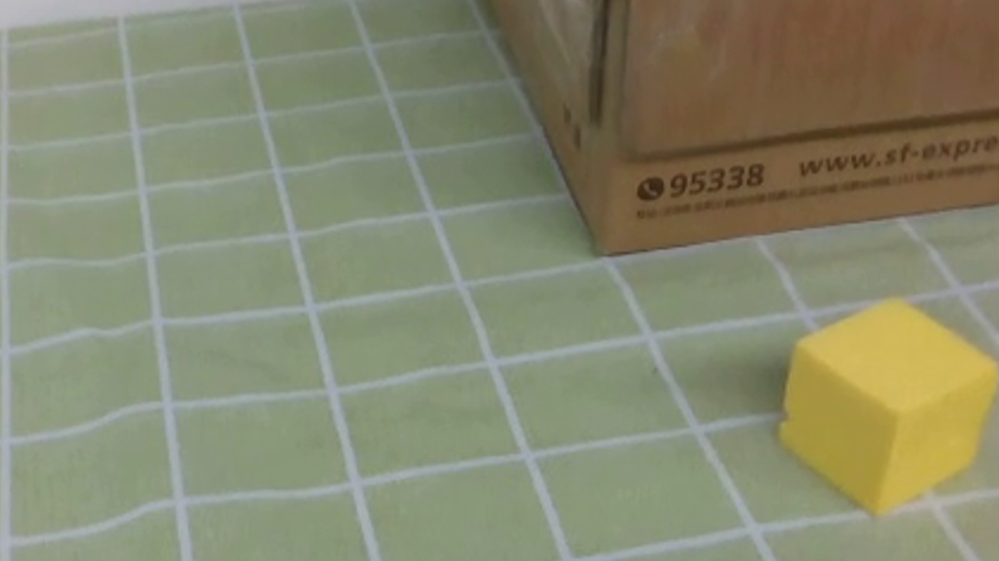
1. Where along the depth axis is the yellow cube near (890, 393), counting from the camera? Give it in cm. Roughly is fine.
36
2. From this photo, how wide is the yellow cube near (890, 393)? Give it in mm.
56
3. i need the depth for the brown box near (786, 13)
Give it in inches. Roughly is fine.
16
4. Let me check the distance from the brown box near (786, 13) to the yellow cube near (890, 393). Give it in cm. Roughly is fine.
12
